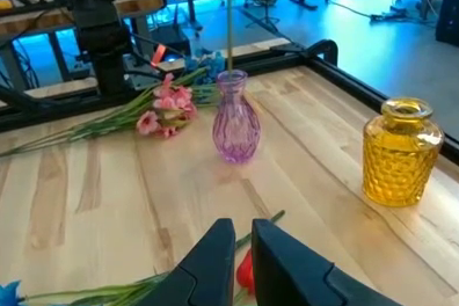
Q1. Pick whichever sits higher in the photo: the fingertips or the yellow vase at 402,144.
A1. the yellow vase at 402,144

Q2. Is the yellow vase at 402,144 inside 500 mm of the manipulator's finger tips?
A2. yep

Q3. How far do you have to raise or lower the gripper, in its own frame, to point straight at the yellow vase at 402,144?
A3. down by 42 mm

